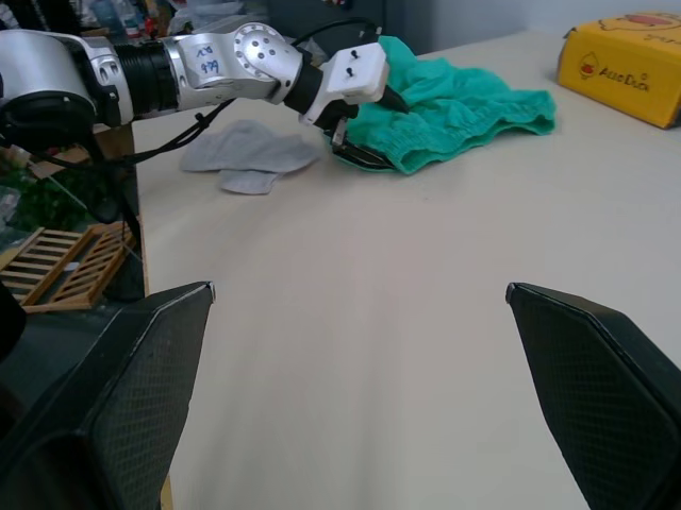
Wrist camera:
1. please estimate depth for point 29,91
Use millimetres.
276 millimeters, roughly.
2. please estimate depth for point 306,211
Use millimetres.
405 millimeters, roughly.
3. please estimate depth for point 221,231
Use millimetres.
395 millimeters, roughly.
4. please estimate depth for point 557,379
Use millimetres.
81 millimeters, roughly.
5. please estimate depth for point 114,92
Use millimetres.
317 millimeters, roughly.
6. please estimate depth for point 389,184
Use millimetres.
427 millimeters, roughly.
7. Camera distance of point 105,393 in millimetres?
It's roughly 57 millimeters from the lens.
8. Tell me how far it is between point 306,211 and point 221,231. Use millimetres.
83 millimeters
